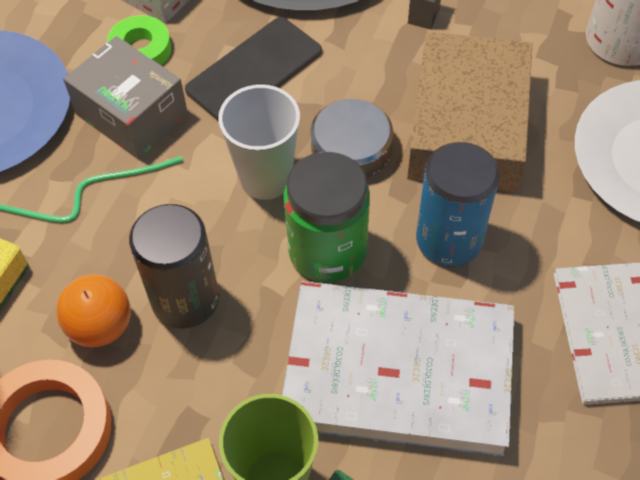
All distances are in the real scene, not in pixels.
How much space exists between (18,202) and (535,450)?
562mm

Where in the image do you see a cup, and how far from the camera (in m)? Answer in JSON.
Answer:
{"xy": [259, 127], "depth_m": 0.984}

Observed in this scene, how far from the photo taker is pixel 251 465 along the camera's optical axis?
2.793 feet

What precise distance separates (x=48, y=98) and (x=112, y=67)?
93 mm

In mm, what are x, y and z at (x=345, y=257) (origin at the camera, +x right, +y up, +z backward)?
(24, -16, -907)

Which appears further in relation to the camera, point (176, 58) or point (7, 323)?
point (176, 58)

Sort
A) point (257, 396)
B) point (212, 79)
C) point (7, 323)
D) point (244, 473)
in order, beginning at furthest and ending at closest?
1. point (212, 79)
2. point (7, 323)
3. point (244, 473)
4. point (257, 396)

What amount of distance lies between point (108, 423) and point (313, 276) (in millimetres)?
232

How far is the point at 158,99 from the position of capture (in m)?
0.991

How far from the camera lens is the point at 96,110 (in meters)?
1.004

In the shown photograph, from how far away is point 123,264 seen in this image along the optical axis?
0.961 metres

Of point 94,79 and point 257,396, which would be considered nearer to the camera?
point 257,396

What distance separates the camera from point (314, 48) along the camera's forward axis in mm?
1089

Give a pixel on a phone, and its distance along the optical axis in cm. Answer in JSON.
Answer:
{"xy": [254, 64], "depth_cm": 107.8}

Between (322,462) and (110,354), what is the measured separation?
0.732 ft

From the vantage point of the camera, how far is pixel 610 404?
88.1 cm

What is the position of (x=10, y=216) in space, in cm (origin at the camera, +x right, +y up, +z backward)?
(-31.3, 2.4, -99.1)

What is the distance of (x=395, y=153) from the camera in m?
1.025

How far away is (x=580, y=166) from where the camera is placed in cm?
99.4
